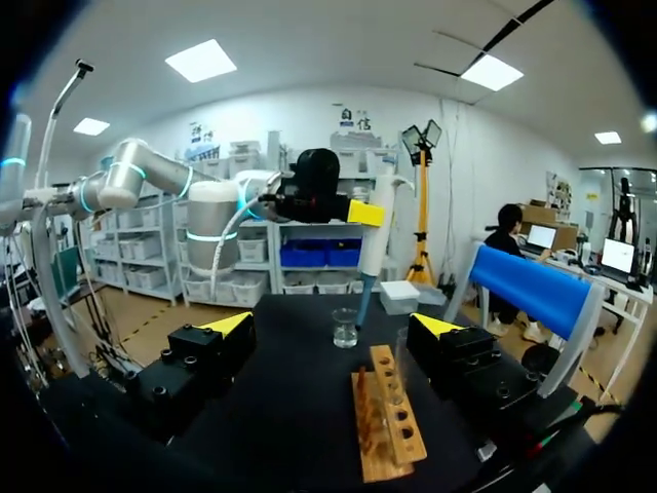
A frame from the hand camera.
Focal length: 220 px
The depth of the spot at x=202, y=158 exceeds that of the spot at x=312, y=408 by 78 inches.
From where the picture was taken, the spot at x=254, y=177 is about 14 inches away.
The camera sees the spot at x=431, y=400 at a depth of 11 inches.
The camera is separated from the spot at x=458, y=314 by 23 inches.
Along the optical axis, the spot at x=216, y=308 is offset behind the spot at x=273, y=389 by 69 inches.
Measured in 3D, the distance from the spot at x=458, y=314 to the spot at x=312, y=408 is 21 inches.
